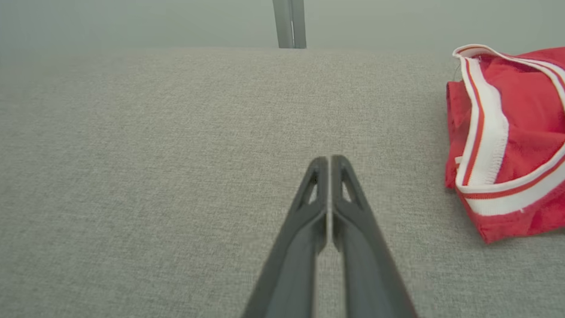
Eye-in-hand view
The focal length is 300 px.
[request] what's the real distance the point at <387, 199> to the point at <151, 199>
[reply] approximately 169 mm
[request] Please tell me the depth of the point at <102, 20> as seen from the camera.
[reply] approximately 763 mm
[request] Distance from the point at <371, 151> to the point at <328, 63>?
[reply] approximately 172 mm
[request] I want to know how far the point at <442, 133> is from the point at <121, 180>.
[reply] approximately 265 mm
